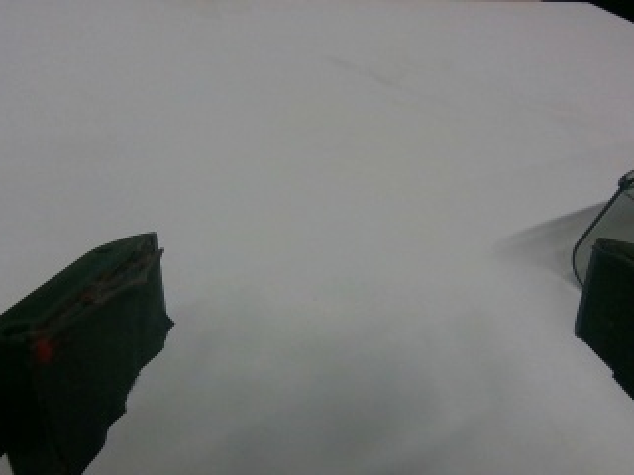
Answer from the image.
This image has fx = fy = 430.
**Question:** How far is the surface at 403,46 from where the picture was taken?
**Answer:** Approx. 34.0 centimetres.

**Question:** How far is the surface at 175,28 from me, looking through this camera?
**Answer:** Approx. 29.8 centimetres.

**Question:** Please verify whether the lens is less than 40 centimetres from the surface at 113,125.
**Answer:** Yes.

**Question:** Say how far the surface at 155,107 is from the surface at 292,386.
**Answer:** Approx. 16.7 centimetres.

